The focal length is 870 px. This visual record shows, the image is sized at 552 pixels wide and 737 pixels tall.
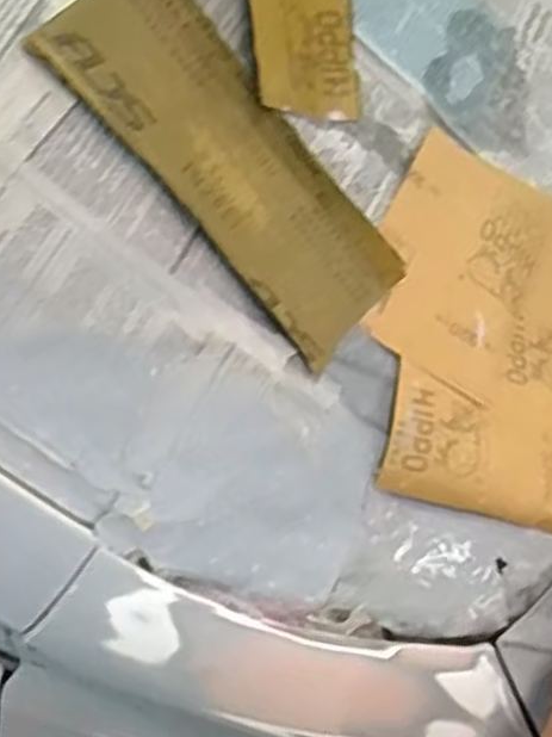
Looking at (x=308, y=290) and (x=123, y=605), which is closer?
(x=123, y=605)

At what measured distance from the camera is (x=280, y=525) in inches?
18.76

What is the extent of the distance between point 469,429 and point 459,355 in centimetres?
4.6

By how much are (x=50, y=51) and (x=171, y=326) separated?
14.7 centimetres

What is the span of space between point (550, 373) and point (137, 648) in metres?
0.305

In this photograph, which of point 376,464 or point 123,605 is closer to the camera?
point 123,605

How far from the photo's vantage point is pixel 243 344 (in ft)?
1.518

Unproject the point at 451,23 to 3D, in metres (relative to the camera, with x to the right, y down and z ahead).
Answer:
(0.114, -0.226, 0.565)

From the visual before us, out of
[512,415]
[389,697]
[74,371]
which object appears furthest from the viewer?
[512,415]

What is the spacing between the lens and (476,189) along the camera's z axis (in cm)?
55.2

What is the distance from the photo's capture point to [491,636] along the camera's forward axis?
1.596 feet

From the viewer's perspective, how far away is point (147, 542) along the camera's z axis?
440 mm

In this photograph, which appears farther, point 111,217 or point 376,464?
point 376,464

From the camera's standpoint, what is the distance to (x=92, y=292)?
42.2 centimetres

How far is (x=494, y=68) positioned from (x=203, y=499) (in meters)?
0.349

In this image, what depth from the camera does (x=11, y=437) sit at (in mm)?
406

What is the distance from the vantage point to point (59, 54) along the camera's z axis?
416mm

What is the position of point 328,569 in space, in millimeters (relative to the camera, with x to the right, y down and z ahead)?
(29, 111, 488)

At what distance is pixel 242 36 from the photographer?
47.4cm

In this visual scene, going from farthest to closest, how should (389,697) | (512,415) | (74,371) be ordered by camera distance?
(512,415)
(389,697)
(74,371)

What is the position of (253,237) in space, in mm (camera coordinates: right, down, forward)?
(-12, -71, 470)

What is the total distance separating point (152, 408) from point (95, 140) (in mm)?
138

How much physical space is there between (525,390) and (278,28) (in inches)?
10.35
